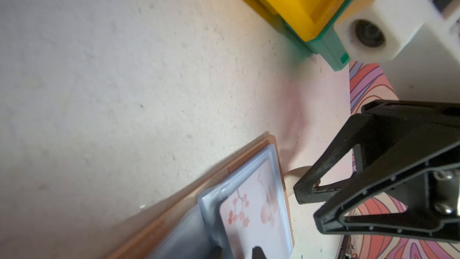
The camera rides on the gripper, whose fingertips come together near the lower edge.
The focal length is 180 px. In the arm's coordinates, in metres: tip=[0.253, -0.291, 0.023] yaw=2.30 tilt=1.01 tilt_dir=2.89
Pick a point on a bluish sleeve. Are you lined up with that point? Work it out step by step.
Bluish sleeve: at (209, 218)
Where the gripper would land, going straight down: (226, 253)
Gap right in the image ≈ -0.012 m
Gap up in the image ≈ 0.021 m
Image right, in the arm's axes = (cos(yaw), sin(yaw)) = (cos(2.30), sin(2.30)) = (-0.666, 0.746)
Image up, in the arm's axes = (-sin(yaw), cos(yaw)) = (-0.746, -0.666)
Move = gap right × image right + gap up × image up = -0.012 × (-0.666, 0.746) + 0.021 × (-0.746, -0.666) = (-0.008, -0.023) m
Goal = tip + move = (0.253, -0.291) + (-0.008, -0.023) = (0.245, -0.314) m
Length of the move = √((-0.008)² + (-0.023)²) = 0.024 m
Lined up (within 0.02 m)? 0.024 ≥ 0.02, so no
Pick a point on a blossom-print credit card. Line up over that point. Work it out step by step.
Blossom-print credit card: at (257, 220)
Where the gripper would land, going straight down: (226, 253)
Gap right in the image ≈ 0.031 m
Gap up in the image ≈ 0.010 m
Image right, in the arm's axes = (cos(yaw), sin(yaw)) = (cos(2.30), sin(2.30)) = (-0.666, 0.746)
Image up, in the arm's axes = (-sin(yaw), cos(yaw)) = (-0.746, -0.666)
Move = gap right × image right + gap up × image up = 0.031 × (-0.666, 0.746) + 0.010 × (-0.746, -0.666) = (-0.028, 0.016) m
Goal = tip + move = (0.253, -0.291) + (-0.028, 0.016) = (0.225, -0.275) m
Length of the move = √((-0.028)² + 0.016²) = 0.032 m
Already lined up (within 0.02 m)? 0.032 ≥ 0.02, so no
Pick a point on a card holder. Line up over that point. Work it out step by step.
Card holder: at (150, 234)
Where the gripper would land, going straight down: (226, 253)
Gap right in the image ≈ -0.042 m
Gap up in the image ≈ 0.021 m
Image right, in the arm's axes = (cos(yaw), sin(yaw)) = (cos(2.30), sin(2.30)) = (-0.666, 0.746)
Image up, in the arm's axes = (-sin(yaw), cos(yaw)) = (-0.746, -0.666)
Move = gap right × image right + gap up × image up = -0.042 × (-0.666, 0.746) + 0.021 × (-0.746, -0.666) = (0.012, -0.045) m
Goal = tip + move = (0.253, -0.291) + (0.012, -0.045) = (0.265, -0.336) m
Length of the move = √(0.012² + (-0.045)²) = 0.047 m
Already lined up (within 0.02 m)? 0.047 ≥ 0.02, so no
